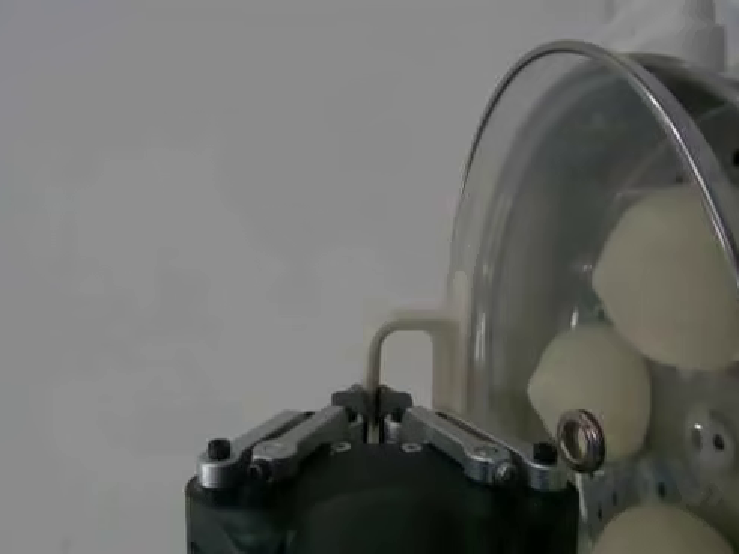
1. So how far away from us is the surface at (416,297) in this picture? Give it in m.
Estimated at 0.550 meters.
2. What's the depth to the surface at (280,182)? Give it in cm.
I'd say 52.9 centimeters.
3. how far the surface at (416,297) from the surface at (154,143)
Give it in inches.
Straight line: 13.0 inches.
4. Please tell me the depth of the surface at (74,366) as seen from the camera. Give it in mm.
About 529 millimeters.
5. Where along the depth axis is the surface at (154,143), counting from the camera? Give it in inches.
It's 20.7 inches away.
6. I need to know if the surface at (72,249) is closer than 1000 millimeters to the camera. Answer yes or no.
yes
